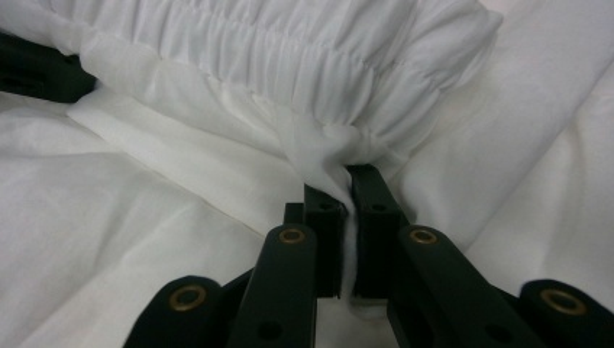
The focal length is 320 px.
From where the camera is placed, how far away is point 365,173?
92 mm

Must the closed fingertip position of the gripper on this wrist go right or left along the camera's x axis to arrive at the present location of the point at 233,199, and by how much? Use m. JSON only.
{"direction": "left", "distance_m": 0.036}

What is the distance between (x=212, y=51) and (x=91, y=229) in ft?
0.249

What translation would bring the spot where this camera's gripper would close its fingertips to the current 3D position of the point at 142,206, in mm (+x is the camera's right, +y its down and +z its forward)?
(-72, 6, 8)

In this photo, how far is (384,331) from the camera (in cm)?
8.5

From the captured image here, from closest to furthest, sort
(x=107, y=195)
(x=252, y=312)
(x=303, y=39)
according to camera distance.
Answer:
1. (x=252, y=312)
2. (x=303, y=39)
3. (x=107, y=195)

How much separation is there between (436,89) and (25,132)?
0.172 m

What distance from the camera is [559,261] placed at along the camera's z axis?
0.105 meters

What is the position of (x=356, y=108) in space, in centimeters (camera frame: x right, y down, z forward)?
(1.4, -1.9, 8.9)

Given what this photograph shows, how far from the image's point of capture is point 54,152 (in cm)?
13.7

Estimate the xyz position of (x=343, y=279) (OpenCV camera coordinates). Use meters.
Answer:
(0.010, 0.028, 0.083)

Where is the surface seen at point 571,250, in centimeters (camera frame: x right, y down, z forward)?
(8.9, 2.6, 10.5)

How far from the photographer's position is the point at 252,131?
0.338 feet

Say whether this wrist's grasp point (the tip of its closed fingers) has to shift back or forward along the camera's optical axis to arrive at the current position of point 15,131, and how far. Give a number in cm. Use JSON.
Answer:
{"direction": "forward", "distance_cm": 3.0}

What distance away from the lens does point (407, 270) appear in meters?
0.066

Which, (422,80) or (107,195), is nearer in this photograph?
(422,80)

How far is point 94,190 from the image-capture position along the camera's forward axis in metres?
0.122

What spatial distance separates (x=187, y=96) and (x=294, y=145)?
0.152 feet

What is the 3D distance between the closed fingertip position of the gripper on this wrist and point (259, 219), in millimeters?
27

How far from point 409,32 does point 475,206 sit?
57 millimetres

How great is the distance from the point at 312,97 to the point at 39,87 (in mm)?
117

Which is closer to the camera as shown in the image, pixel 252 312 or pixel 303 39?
pixel 252 312

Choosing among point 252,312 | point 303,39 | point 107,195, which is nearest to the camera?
point 252,312

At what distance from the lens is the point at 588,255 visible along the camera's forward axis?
10.3 centimetres

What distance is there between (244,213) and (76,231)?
5.9 centimetres

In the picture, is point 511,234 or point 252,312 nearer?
point 252,312

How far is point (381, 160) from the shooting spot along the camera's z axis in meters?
0.102
